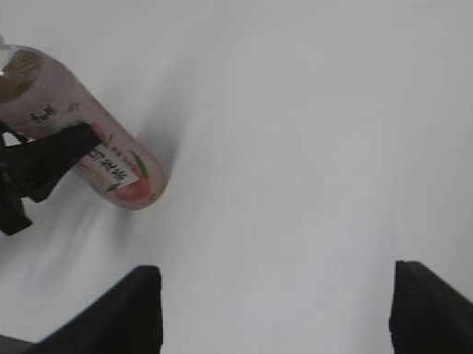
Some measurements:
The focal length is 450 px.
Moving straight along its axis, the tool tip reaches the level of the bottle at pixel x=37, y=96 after 22.5 cm.
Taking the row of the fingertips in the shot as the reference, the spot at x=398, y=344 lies below it.
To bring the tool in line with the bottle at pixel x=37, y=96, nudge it left.
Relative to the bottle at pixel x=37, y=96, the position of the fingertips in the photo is lower.
